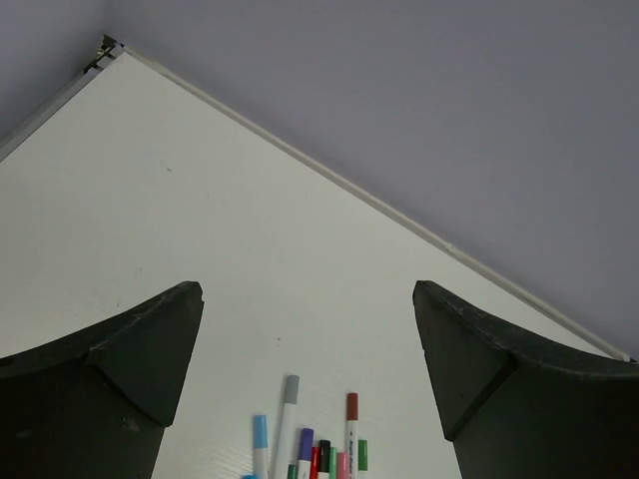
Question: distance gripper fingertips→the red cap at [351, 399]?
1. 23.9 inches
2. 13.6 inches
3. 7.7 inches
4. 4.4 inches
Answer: 2

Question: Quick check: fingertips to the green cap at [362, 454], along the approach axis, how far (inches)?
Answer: 0.3 inches.

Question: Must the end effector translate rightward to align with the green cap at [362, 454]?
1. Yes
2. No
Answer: 1

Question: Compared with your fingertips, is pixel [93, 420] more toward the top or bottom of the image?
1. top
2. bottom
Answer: 2

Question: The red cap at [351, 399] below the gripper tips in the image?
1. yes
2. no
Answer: 1

